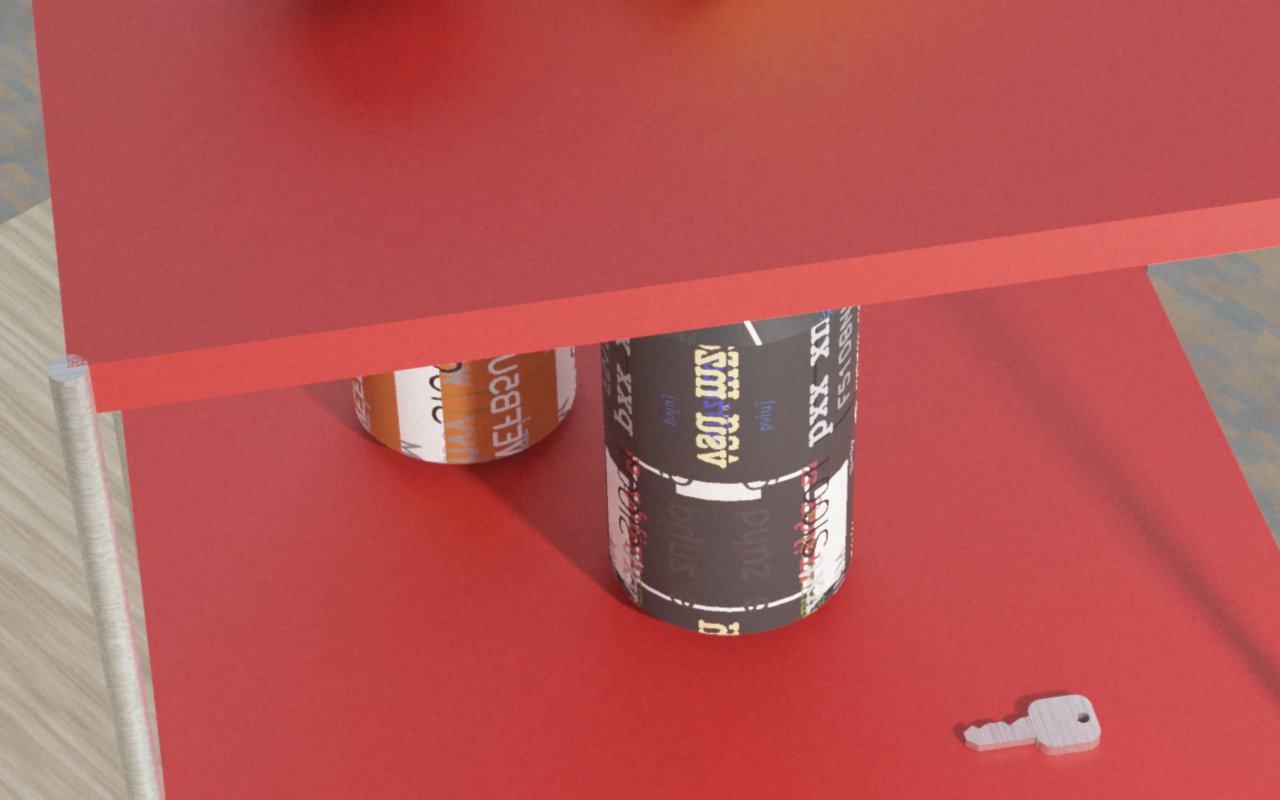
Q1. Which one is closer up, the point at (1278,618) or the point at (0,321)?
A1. The point at (1278,618) is closer.

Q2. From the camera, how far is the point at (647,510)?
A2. Estimated at 96.0cm.

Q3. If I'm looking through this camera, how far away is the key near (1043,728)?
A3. 95.4cm from the camera.

